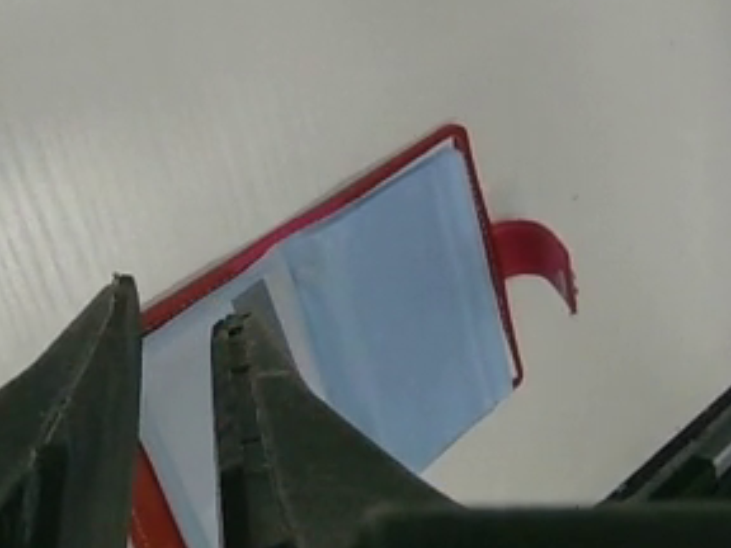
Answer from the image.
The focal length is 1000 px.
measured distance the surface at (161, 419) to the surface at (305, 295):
6 cm
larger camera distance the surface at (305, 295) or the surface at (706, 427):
the surface at (706, 427)
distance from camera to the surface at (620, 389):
43 cm
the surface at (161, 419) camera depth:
27 cm
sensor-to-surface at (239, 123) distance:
28 cm
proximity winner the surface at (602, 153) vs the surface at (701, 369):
the surface at (602, 153)
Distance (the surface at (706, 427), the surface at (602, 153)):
16 cm
